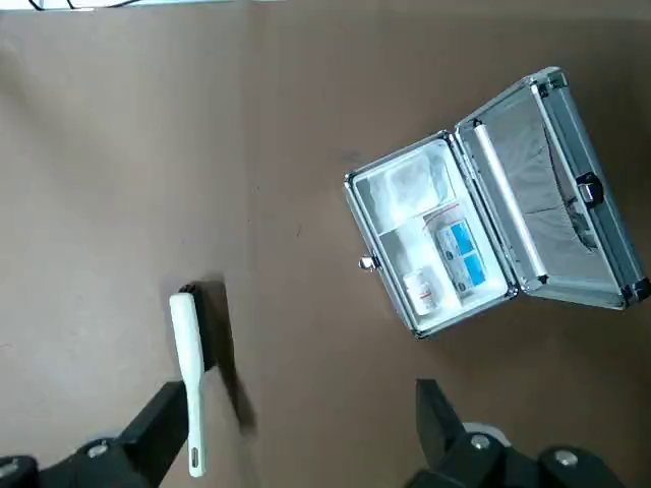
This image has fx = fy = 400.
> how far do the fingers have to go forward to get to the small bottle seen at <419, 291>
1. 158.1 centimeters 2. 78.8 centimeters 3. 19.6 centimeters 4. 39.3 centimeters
4
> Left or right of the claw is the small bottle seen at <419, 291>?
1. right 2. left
1
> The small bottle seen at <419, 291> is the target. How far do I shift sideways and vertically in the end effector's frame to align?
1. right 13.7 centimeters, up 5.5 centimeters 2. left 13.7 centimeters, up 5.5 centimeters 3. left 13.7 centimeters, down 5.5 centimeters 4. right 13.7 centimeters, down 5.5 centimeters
4
